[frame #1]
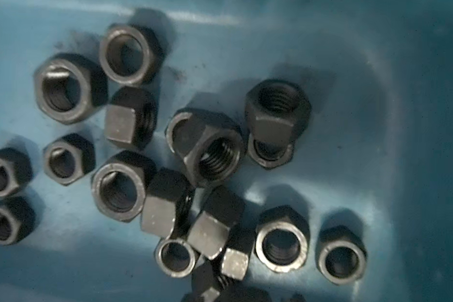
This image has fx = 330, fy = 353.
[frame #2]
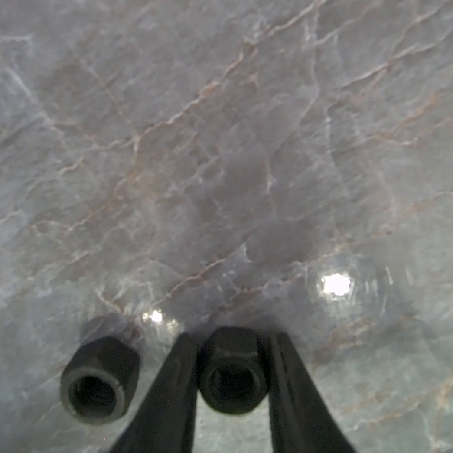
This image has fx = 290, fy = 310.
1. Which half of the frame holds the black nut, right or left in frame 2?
left
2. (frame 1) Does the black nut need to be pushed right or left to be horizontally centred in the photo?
right
